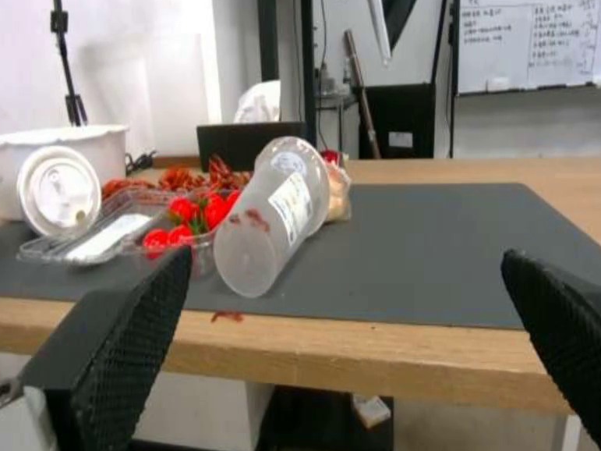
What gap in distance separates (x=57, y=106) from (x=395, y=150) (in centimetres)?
215.6

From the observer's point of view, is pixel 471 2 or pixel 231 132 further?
pixel 471 2

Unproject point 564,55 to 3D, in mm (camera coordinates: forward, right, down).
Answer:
(2194, 1560, -753)

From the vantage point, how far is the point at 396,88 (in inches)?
102.85

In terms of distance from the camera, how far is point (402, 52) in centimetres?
257.5

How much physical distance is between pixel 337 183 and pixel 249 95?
17.48 inches

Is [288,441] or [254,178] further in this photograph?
[288,441]

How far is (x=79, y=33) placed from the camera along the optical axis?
36.25 inches

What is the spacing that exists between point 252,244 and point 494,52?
2.445 meters

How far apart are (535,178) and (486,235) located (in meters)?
0.277

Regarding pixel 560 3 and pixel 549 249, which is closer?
pixel 549 249

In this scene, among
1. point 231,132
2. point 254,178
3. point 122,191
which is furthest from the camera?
point 231,132

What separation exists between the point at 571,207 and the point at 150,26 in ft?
2.784

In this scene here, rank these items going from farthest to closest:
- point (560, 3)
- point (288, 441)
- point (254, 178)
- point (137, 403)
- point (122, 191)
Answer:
point (560, 3) → point (288, 441) → point (122, 191) → point (254, 178) → point (137, 403)

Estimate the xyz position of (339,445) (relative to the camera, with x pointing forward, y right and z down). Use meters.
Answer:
(1.085, 0.116, 0.479)

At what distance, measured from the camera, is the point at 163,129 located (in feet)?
2.989

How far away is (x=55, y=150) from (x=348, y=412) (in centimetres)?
99.4

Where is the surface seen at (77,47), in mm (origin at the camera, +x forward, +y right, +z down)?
(931, -529, -318)

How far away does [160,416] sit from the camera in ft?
3.759

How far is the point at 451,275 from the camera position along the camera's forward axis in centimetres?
32.0

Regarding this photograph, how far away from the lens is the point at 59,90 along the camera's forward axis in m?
0.968

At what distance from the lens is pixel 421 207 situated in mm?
502

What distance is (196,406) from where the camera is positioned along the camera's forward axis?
1.105 metres
